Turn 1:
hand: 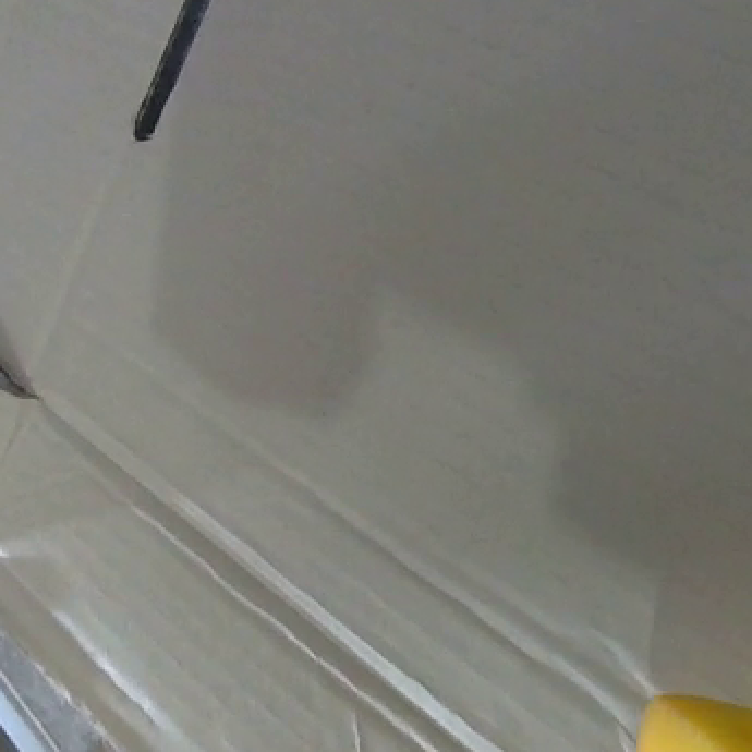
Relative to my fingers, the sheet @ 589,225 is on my right.
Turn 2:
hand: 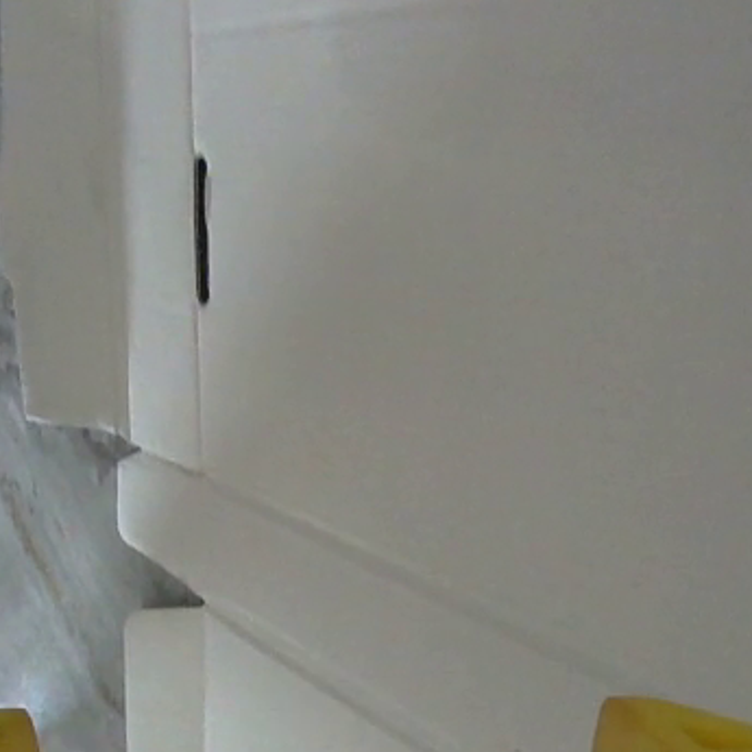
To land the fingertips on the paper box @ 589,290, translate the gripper 5cm right, 3cm up and 8cm forward.
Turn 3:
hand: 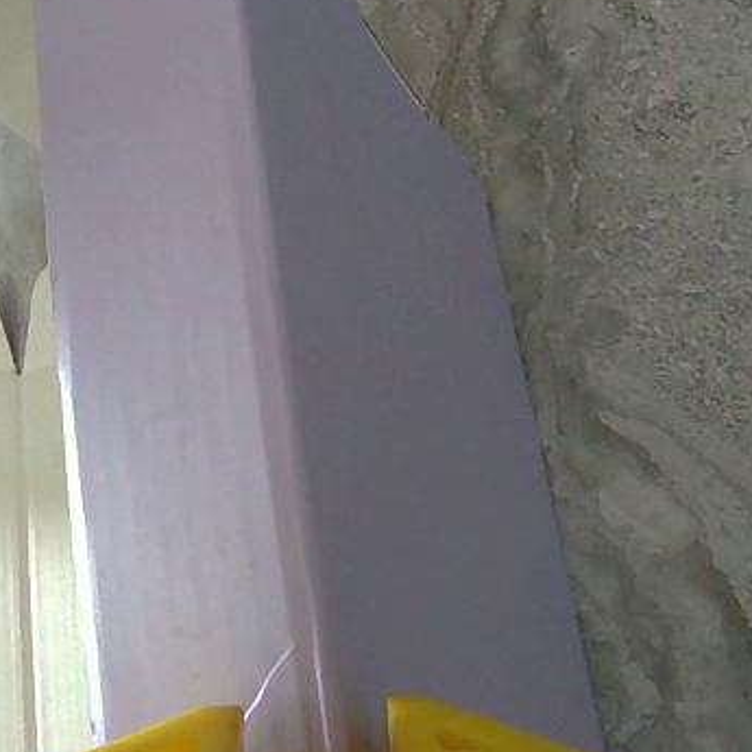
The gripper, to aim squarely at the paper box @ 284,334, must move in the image up.
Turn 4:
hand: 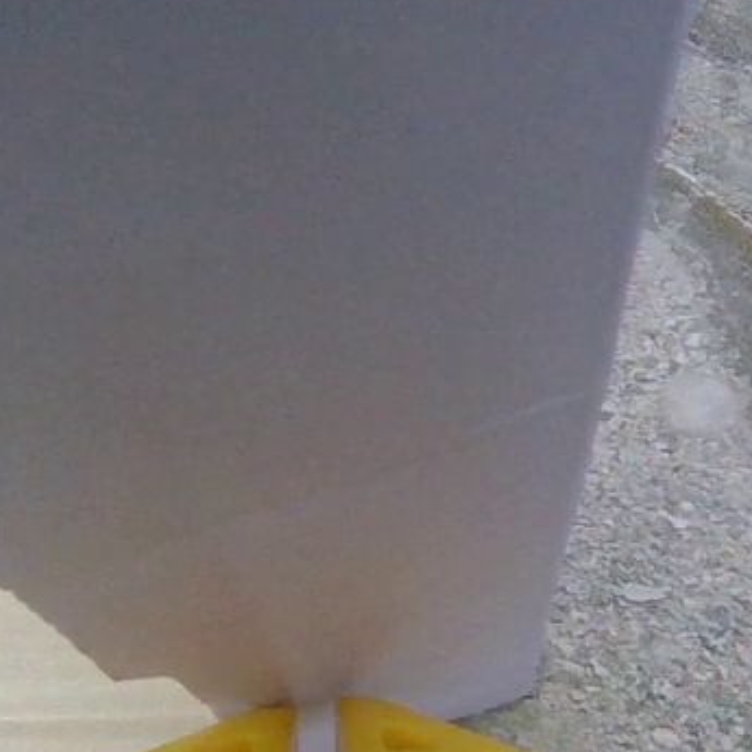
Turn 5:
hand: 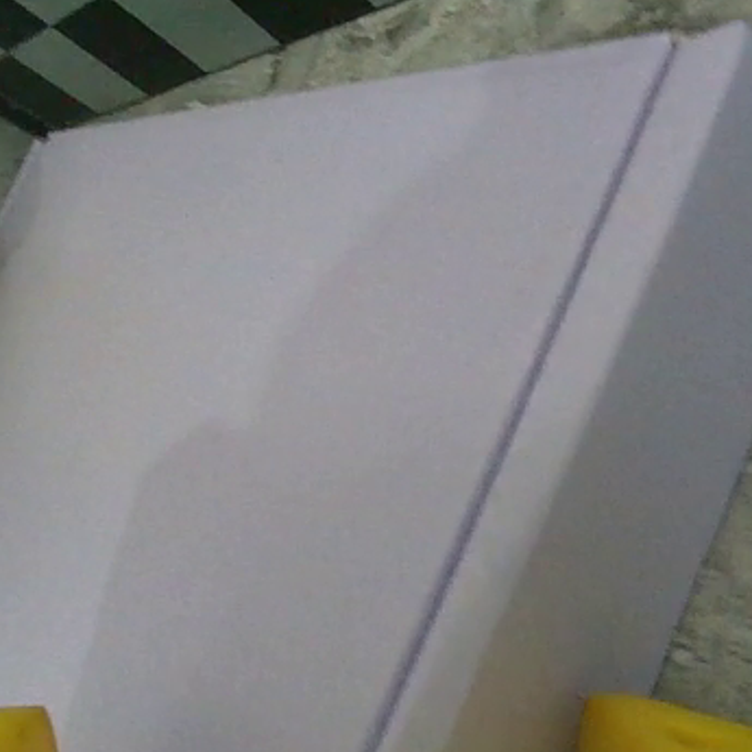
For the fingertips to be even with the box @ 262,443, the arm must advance 3cm.
